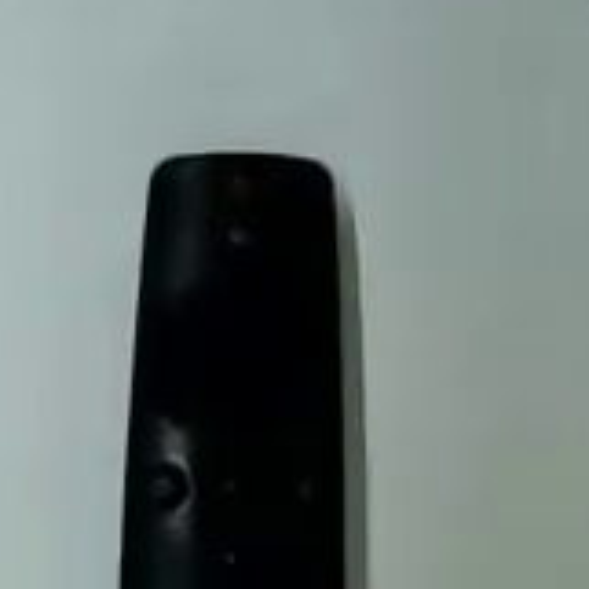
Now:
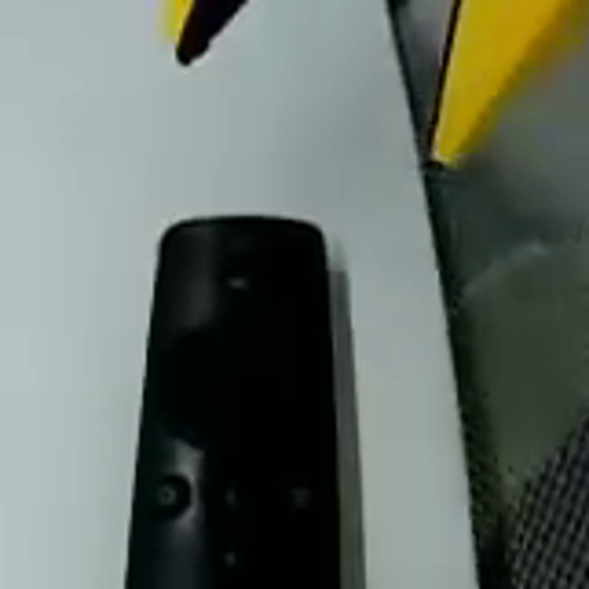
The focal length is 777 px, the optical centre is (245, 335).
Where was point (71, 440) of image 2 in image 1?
[388, 368]
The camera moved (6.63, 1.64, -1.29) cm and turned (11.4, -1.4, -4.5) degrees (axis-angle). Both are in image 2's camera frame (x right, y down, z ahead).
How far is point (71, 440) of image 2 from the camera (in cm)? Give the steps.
Match in image 1: (388, 368)
Lens distortion: small
Corrected for the turn = (388, 368) rotated by (-11.4, 1.4, 4.5) degrees = (403, 539)
Parallax in x = 403 - 71 = 332 px
Pixels from centre = 403 - 245 = 158 px
Depth = (focal length · move right - pixels from centre · move ahead) / parallax = (777 · 6.63 - 158 · (-1.29)) / 332 = (5151.51 - (-203.82)) / 332 = 5355.33 / 332 = 16.1 cm
